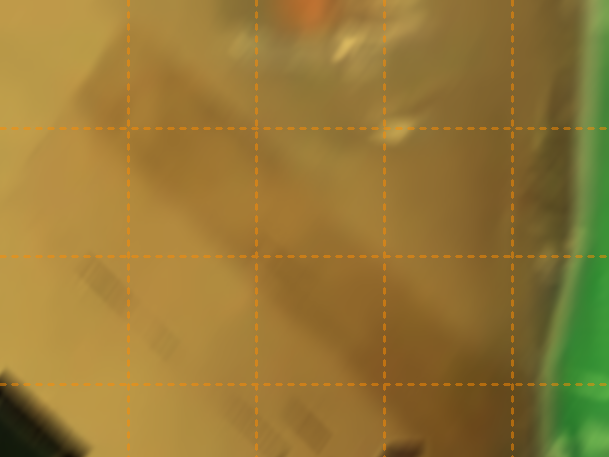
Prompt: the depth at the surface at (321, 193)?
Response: roughly 0.101 m

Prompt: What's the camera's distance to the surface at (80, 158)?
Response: roughly 0.110 m

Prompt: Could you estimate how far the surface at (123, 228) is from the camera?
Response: roughly 0.111 m

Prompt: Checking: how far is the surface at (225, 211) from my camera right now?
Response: roughly 0.106 m

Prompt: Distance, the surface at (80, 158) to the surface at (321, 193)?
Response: roughly 0.028 m

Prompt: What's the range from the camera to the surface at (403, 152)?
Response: roughly 0.097 m

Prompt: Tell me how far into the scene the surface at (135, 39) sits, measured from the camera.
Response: roughly 0.105 m

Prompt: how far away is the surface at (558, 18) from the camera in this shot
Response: roughly 0.089 m

